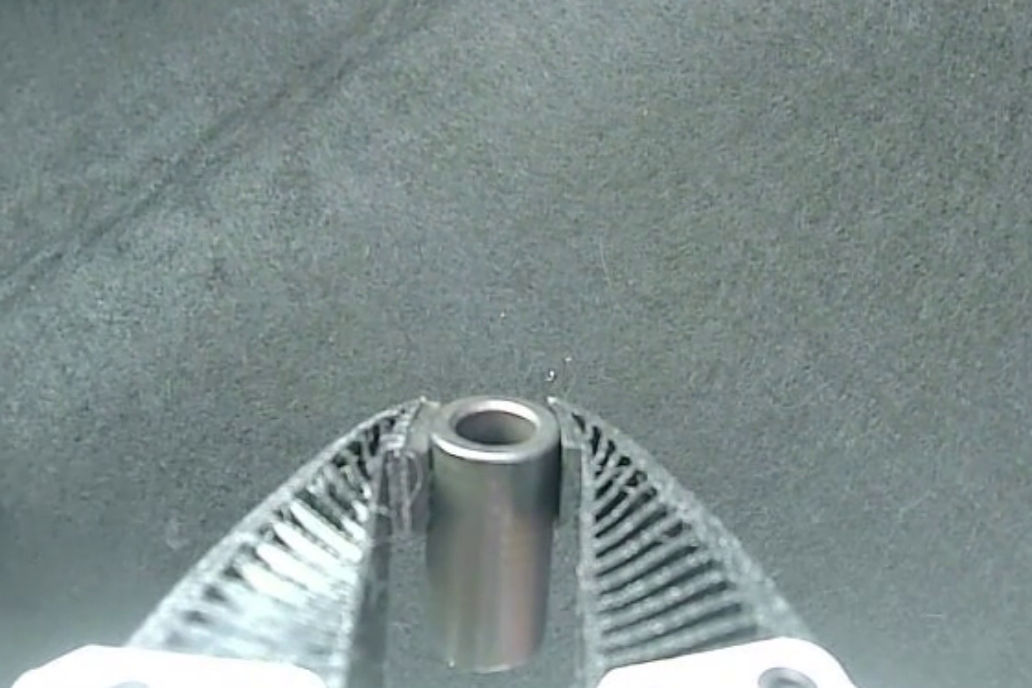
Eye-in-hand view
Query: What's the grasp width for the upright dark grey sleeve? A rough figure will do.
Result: 2 centimetres
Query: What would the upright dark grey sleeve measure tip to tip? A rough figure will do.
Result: 4 centimetres
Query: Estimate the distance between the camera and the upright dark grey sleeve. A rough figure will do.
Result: 12 centimetres
